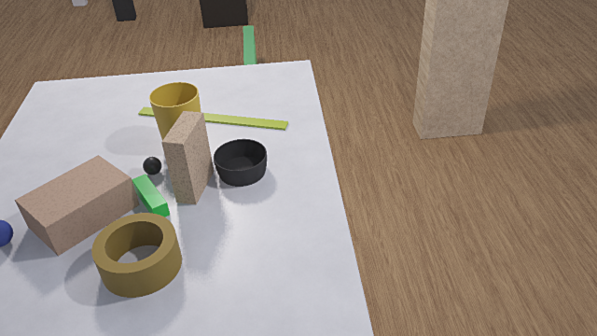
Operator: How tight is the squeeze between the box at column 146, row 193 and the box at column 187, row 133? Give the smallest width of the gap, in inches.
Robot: 0.7
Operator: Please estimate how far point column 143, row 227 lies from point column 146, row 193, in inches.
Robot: 3.4
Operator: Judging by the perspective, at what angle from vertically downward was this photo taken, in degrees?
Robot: 52
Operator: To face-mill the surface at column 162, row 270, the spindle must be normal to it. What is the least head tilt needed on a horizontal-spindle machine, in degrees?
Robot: 0
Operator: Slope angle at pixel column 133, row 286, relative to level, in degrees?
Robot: 90
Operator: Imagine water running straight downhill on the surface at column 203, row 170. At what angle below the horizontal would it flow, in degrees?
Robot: 90
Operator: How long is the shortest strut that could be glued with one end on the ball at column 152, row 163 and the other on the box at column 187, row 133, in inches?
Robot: 2.0
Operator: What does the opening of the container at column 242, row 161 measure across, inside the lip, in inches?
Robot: 3.3
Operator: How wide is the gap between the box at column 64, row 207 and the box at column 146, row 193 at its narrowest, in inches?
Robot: 0.2
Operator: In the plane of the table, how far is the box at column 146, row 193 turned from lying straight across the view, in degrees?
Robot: 56
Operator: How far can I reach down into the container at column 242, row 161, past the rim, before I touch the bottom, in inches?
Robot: 1.3
